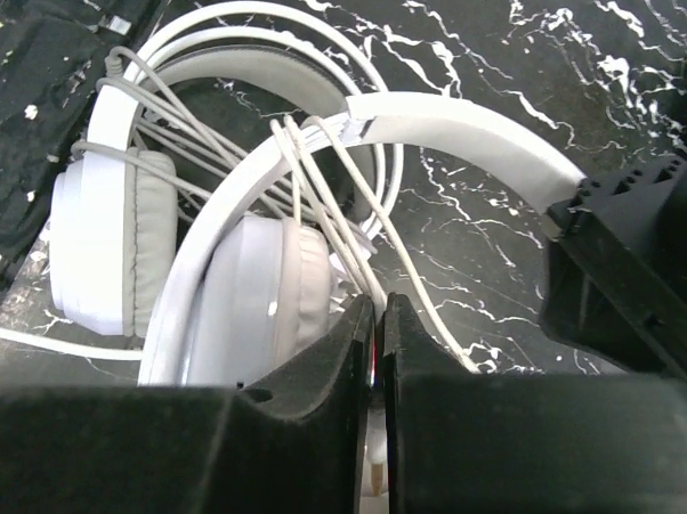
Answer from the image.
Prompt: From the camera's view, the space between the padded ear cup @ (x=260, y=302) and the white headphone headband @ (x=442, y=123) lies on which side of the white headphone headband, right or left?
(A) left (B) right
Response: A

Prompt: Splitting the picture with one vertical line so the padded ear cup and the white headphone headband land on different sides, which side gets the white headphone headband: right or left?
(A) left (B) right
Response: B

